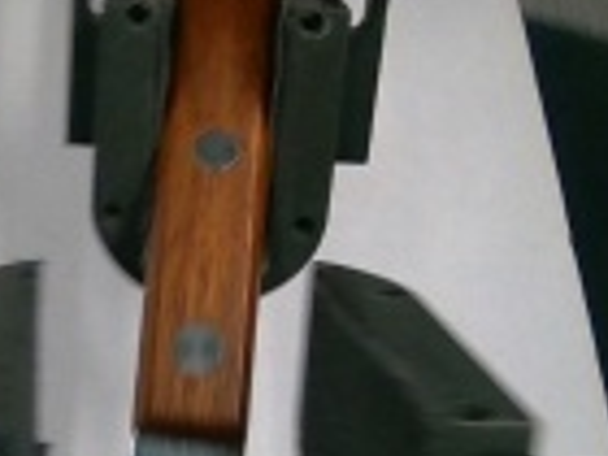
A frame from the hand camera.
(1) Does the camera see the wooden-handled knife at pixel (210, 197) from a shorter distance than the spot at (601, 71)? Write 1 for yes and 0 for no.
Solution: 1
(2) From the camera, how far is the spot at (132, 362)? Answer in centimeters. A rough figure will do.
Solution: Approximately 18 cm.
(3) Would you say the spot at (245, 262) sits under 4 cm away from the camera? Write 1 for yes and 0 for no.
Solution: 0
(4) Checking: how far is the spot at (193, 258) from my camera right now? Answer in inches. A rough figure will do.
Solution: Approximately 4 in.
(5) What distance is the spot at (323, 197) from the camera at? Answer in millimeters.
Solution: Approximately 126 mm.
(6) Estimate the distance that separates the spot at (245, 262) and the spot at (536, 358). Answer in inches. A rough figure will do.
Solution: Approximately 4 in.
